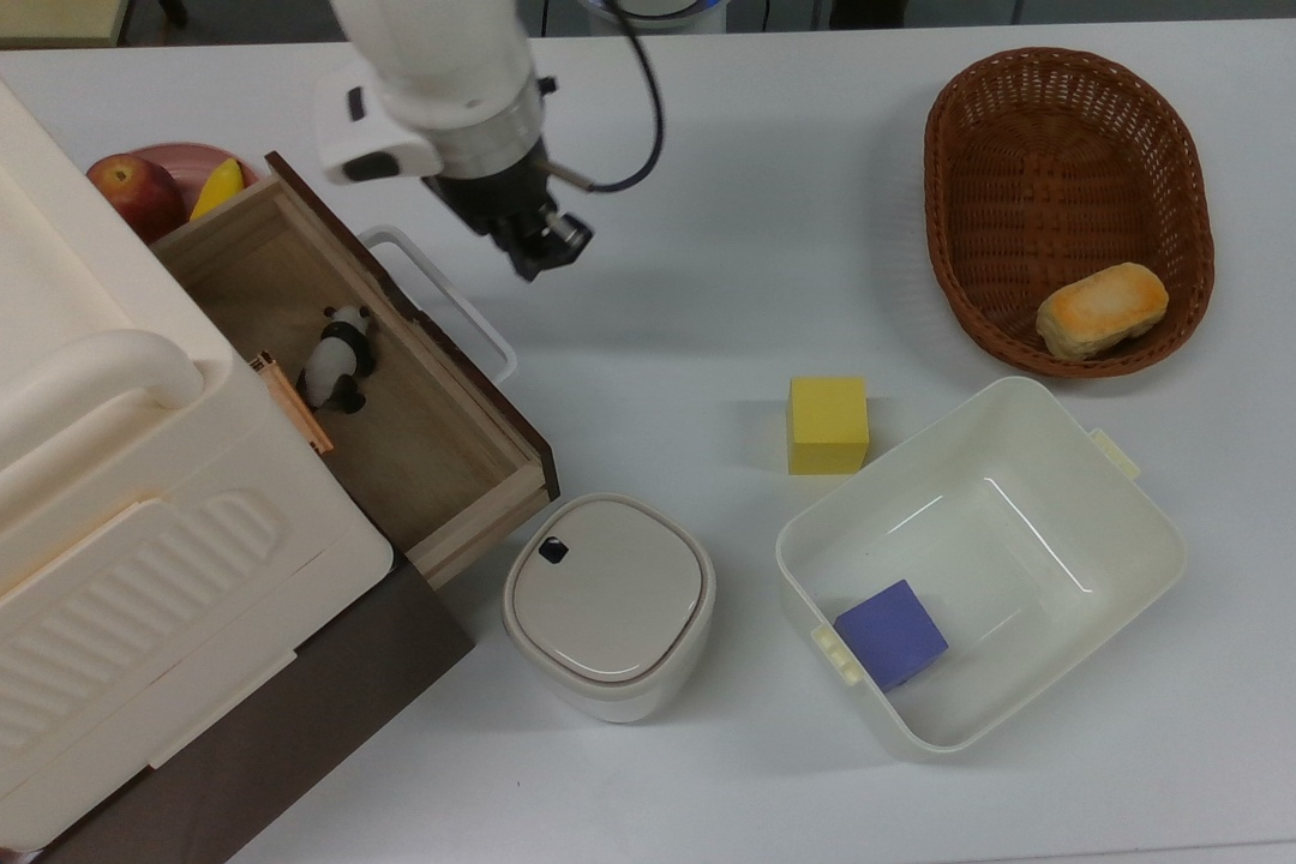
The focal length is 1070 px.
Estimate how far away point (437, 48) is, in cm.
51.4
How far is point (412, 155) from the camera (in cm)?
59.3
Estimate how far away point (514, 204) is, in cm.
66.1
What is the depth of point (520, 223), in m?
0.704
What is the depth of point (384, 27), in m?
0.500
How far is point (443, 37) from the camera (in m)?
0.509
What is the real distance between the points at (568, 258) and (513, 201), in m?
0.063
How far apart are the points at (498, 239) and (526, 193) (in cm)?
9.9
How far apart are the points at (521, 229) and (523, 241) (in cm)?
2.5
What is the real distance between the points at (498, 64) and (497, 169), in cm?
7.4
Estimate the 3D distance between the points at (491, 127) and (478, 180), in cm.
5.6
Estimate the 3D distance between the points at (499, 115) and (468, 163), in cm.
4.0
